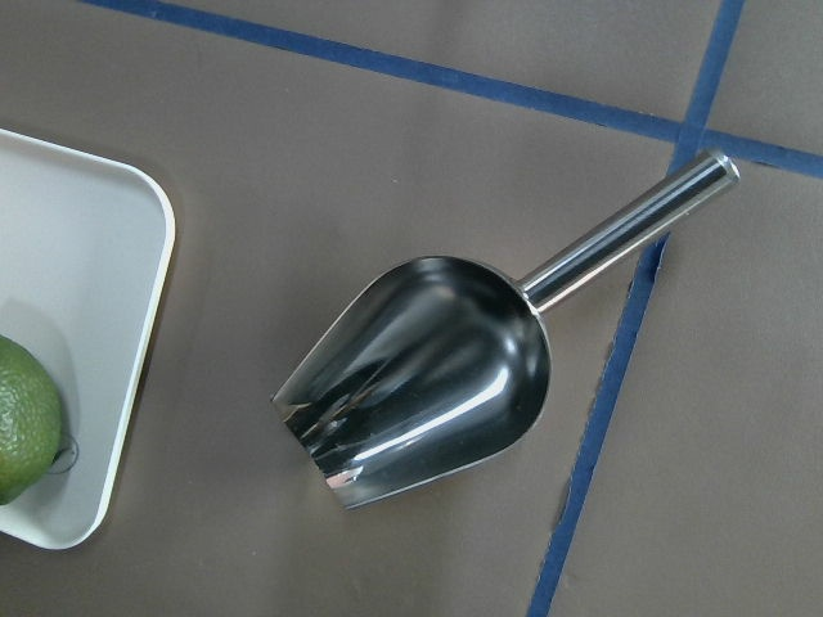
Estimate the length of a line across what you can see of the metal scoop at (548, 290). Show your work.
Real size ≈ 24.0 cm
Edge pixels: (309, 451), (734, 167)
Size in the image = √((734 − 309)² + (451 − 167)²) = 511 px
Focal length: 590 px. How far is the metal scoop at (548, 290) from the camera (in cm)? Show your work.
Depth = focal length × real size / size in the image = 590 × 24.0 / 511 = 27.7 cm
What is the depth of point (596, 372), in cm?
29.9
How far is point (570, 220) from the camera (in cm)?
29.7
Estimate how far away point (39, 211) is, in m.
0.340
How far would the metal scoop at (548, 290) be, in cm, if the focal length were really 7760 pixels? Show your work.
Depth = focal length × real size / size in the image = 7760 × 24.0 / 511 = 364.5 cm
